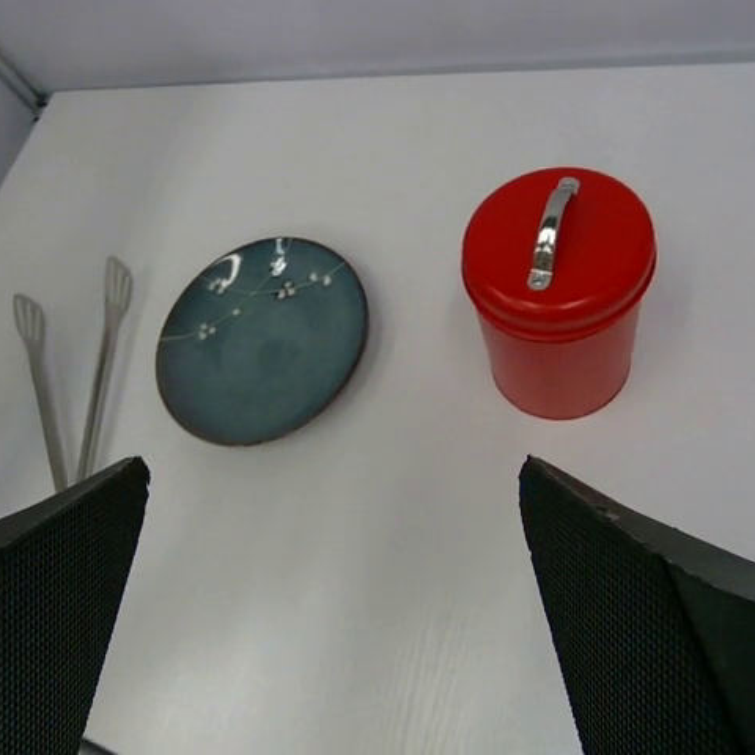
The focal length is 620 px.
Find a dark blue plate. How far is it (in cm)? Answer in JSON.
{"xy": [261, 342], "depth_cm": 57.9}
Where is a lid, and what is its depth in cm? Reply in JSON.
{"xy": [559, 244], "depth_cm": 34.2}
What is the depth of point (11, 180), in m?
0.833
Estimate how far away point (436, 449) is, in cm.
49.2
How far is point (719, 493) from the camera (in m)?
0.415
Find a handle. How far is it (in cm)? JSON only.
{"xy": [541, 274], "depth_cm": 33.6}
